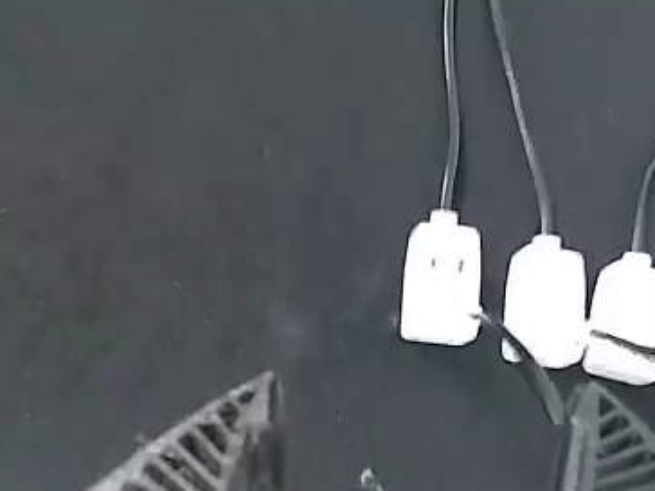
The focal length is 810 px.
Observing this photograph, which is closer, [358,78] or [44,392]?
[44,392]

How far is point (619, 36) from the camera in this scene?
0.371 m

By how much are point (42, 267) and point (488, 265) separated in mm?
182

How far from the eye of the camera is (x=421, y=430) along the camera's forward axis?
0.326 meters

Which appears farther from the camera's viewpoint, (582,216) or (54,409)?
(582,216)

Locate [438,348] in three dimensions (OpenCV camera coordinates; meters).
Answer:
(0.046, 0.042, 0.334)

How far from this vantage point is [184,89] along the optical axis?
0.351 m

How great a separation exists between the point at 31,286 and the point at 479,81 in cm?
20.7

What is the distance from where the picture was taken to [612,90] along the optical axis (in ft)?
1.199

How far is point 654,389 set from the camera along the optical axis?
33.7cm

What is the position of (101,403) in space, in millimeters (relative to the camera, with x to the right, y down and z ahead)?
(-88, 62, 319)

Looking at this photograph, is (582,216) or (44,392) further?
(582,216)

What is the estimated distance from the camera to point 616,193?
356 mm

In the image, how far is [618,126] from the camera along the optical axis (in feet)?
1.187

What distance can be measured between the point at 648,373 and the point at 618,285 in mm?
38

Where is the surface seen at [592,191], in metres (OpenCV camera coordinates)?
(0.116, -0.024, 0.355)

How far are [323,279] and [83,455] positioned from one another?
11.5cm

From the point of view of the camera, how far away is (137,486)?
101 millimetres

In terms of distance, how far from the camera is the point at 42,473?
1.022 feet

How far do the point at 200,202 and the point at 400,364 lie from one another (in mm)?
106

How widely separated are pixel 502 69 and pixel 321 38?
82mm
